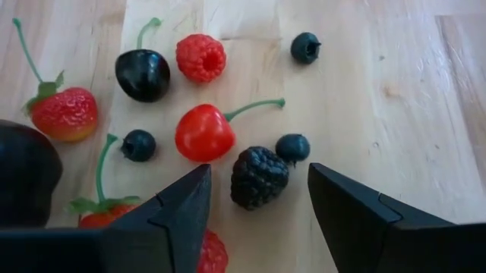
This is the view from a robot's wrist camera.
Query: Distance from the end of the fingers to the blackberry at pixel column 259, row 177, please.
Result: About 1.1 cm.
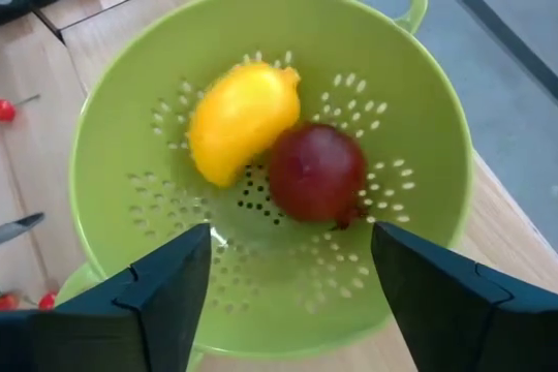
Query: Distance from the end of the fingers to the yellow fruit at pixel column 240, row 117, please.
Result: About 7.4 cm.
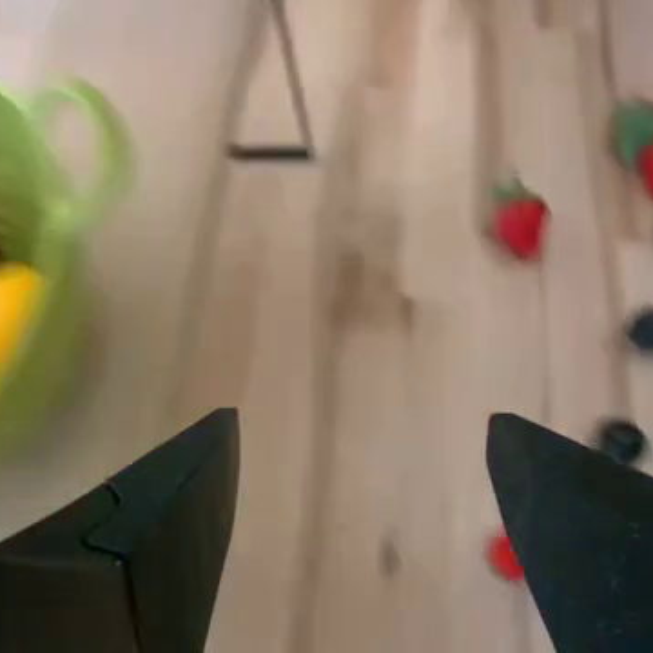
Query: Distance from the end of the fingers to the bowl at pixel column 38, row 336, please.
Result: About 8.6 cm.
